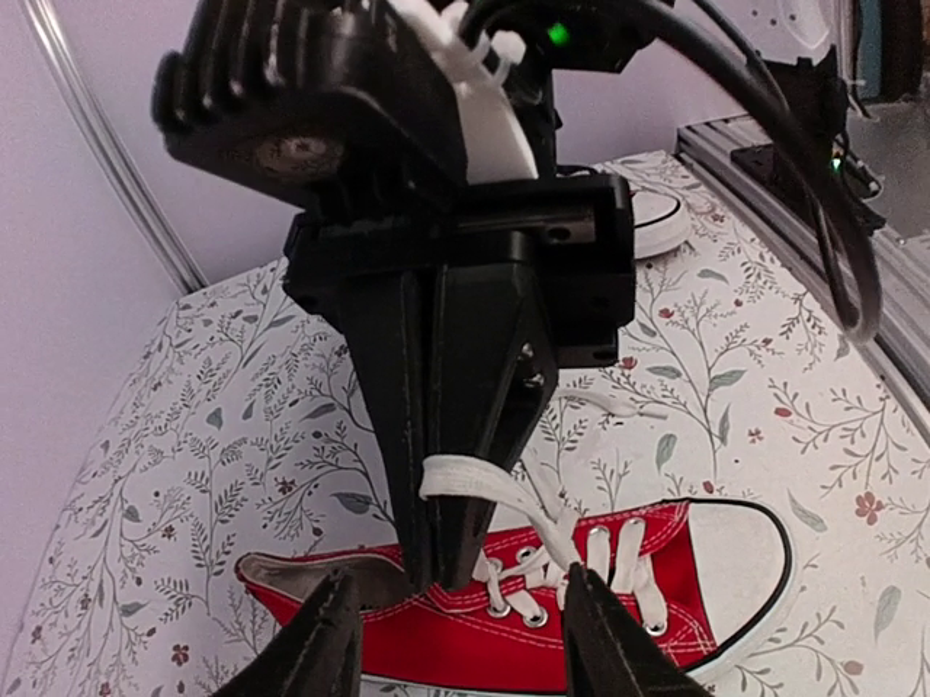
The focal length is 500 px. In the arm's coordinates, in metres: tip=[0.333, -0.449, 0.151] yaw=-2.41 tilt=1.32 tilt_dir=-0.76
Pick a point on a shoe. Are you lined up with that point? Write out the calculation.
Shoe: at (509, 648)
Spot straight below the gripper: (541, 676)
Offset right in the image ≈ -0.012 m
Offset up in the image ≈ 0.012 m
Image right, in the arm's axes = (cos(yaw), sin(yaw)) = (cos(-2.41), sin(-2.41)) = (-0.744, -0.668)
Image up, in the arm's axes = (-sin(yaw), cos(yaw)) = (0.668, -0.744)
Move = offset right × image right + offset up × image up = -0.012 × (-0.744, -0.668) + 0.012 × (0.668, -0.744) = (0.017, -0.001) m
Goal = tip + move = (0.333, -0.449) + (0.017, -0.001) = (0.350, -0.450) m
Distance to move = √(0.017² + (-0.001)²) = 0.017 m
Lined up (within 0.02 m)? 0.017 < 0.02, so yes
